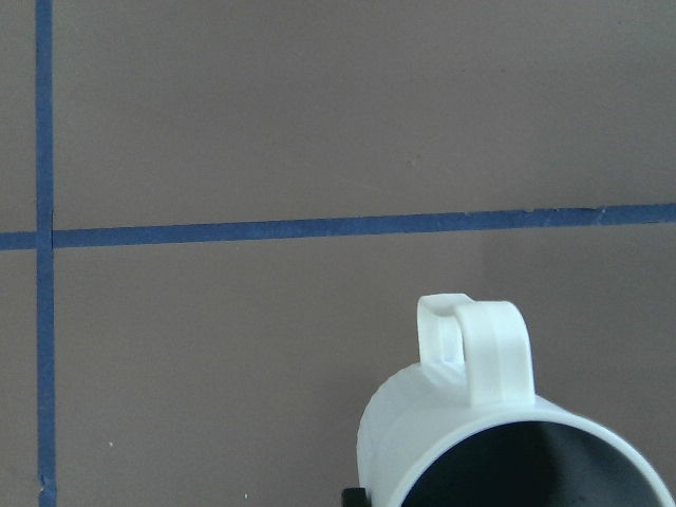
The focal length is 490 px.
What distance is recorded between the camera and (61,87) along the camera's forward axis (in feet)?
0.92

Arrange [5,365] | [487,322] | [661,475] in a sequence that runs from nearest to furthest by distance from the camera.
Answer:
[487,322] → [661,475] → [5,365]

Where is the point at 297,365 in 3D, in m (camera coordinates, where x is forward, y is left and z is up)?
(0.265, 0.022, -0.059)

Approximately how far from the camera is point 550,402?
254 millimetres

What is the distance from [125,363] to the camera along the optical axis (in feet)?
0.89

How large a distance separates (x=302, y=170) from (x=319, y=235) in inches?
1.45

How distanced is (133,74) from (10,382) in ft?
0.61

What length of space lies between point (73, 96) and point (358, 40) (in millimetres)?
164

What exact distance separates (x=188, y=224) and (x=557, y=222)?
200 millimetres

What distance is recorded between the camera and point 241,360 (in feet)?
0.88

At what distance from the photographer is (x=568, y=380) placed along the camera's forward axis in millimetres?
258

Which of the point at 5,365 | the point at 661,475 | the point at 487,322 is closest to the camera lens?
the point at 487,322

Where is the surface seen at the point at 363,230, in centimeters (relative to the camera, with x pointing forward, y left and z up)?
(26.7, -1.4, 1.4)

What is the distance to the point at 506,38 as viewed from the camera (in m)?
0.27

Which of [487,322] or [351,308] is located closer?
[487,322]

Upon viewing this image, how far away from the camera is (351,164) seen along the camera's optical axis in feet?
0.88

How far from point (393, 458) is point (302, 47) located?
21.8 centimetres

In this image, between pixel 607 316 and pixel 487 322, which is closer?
pixel 487 322

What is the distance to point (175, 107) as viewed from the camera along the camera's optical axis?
275mm

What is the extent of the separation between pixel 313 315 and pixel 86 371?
5.11 inches

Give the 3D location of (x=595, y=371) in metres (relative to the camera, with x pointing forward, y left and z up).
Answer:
(0.257, -0.135, -0.060)

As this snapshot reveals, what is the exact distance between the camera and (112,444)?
0.27 meters

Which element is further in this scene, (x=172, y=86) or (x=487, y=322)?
(x=172, y=86)
